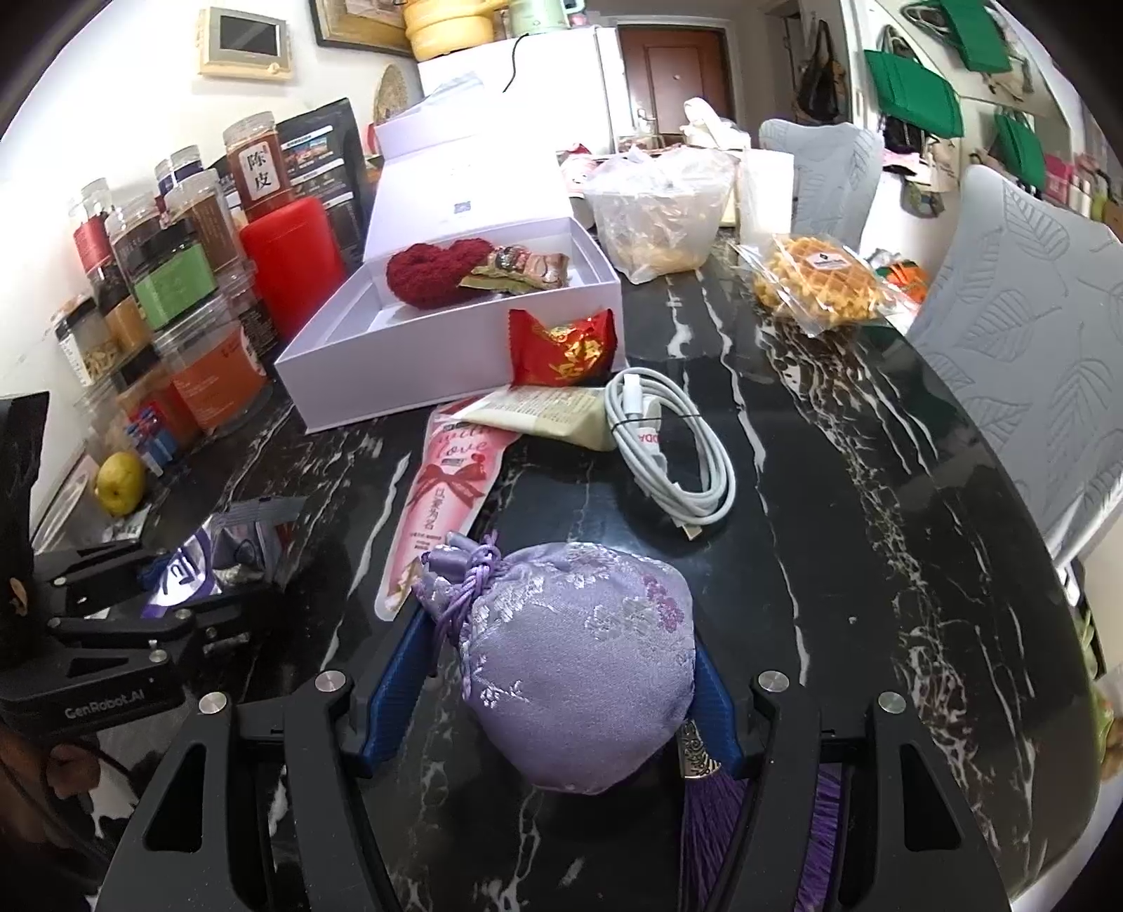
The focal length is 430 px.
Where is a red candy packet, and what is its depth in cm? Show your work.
Pixel: (563, 356)
Opposite edges: (510, 347), (615, 348)
Size in pixels = √((615 − 510)² + (348 − 347)²) = 105 px
Real size ≈ 5.6 cm
Depth = focal length × real size ÷ size in pixels = 430 × 5.6 ÷ 105 = 22.9 cm
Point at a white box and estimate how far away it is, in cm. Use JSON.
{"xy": [372, 356], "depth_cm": 23.6}
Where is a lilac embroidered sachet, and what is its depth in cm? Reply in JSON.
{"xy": [575, 638], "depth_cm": 8.5}
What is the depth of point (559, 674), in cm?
8.2
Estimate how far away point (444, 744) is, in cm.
12.3
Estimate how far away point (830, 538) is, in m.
0.154
